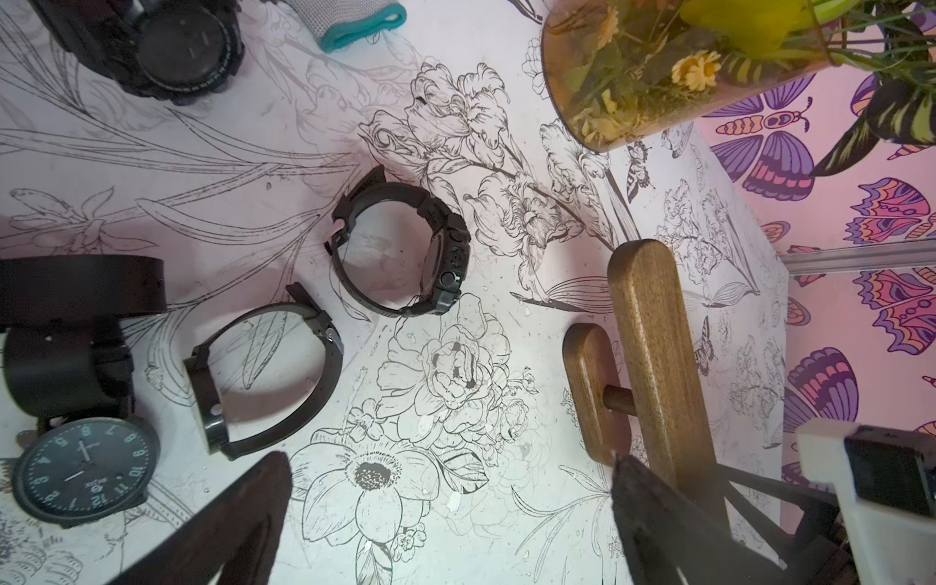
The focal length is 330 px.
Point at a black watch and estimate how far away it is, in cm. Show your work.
Position in the image: (372, 191)
Edges: (333, 212), (460, 285)
Size in the image = √((460 − 333)² + (285 − 212)²) = 146 px
Actual size ≈ 7.8 cm
Depth = focal length × actual size / size in the image = 330 × 7.8 / 146 = 17.6 cm
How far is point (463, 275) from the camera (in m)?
0.185
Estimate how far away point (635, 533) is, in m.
0.084
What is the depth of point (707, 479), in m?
0.259
